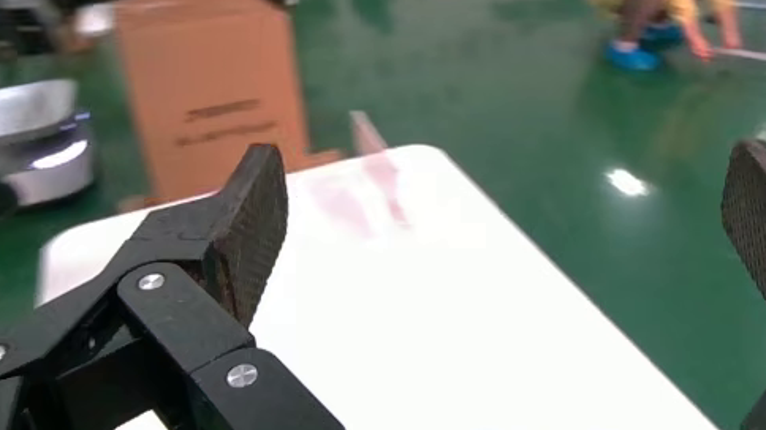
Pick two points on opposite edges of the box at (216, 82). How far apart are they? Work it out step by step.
Real size ≈ 34.5 cm
Edges: (131, 104), (294, 63)
Apparent size = √((294 − 131)² + (104 − 63)²) = 168 px
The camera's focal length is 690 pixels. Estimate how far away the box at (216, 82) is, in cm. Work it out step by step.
Distance from the camera = focal length × real size / apparent size = 690 × 34.5 / 168 = 141.7 cm
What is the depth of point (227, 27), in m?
1.443
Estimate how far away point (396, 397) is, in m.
0.675
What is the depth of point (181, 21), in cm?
140.0
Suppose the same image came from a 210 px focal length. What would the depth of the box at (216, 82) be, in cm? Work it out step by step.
Distance from the camera = focal length × real size / apparent size = 210 × 34.5 / 168 = 43.1 cm
